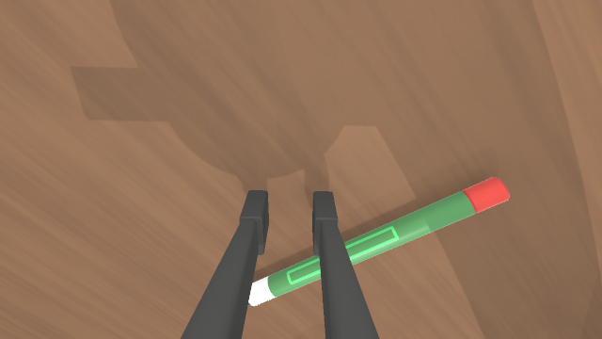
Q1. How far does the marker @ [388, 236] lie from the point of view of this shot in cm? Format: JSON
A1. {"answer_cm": 12.8}

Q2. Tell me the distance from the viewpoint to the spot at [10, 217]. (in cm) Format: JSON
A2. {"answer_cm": 13.8}

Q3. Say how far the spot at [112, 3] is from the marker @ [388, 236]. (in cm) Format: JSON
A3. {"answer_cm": 13.8}

